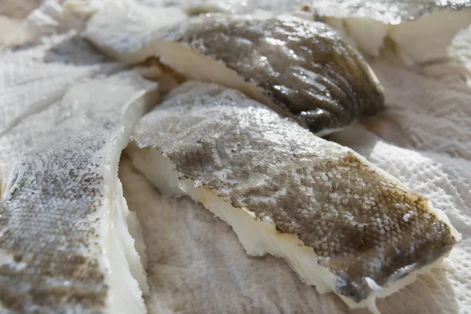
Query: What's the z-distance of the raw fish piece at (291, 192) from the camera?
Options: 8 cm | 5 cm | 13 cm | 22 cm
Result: 22 cm
